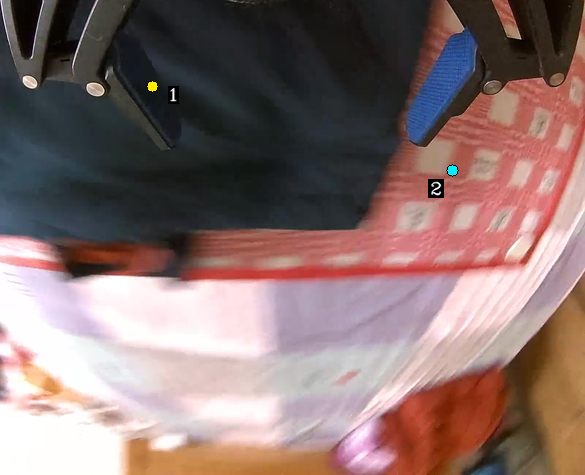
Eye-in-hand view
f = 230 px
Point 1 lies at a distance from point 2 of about 0.266 metres.
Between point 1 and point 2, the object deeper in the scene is point 2.
